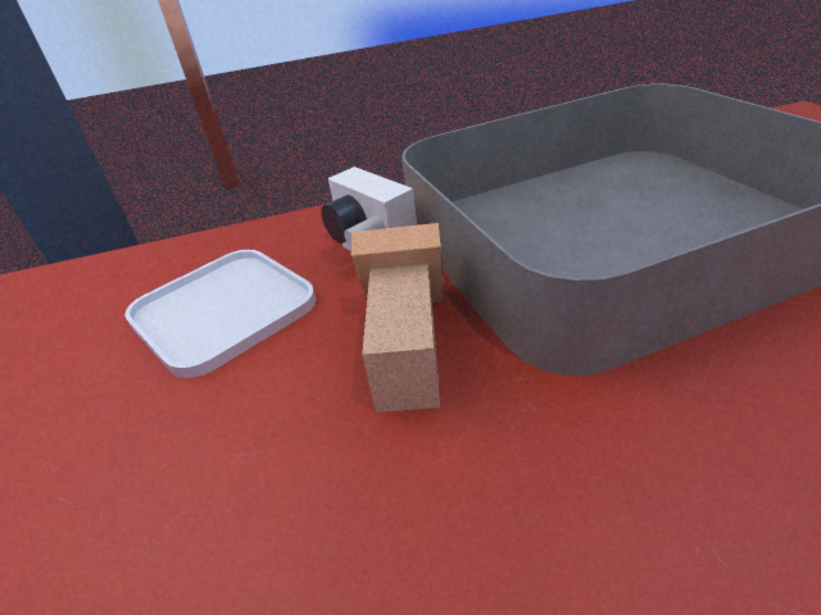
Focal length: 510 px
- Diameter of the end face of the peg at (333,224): 36 millimetres
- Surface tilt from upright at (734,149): 0 degrees
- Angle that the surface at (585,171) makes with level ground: 1 degree
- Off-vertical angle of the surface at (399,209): 0 degrees
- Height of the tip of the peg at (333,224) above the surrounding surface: 23 millimetres
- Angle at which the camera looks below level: 38 degrees
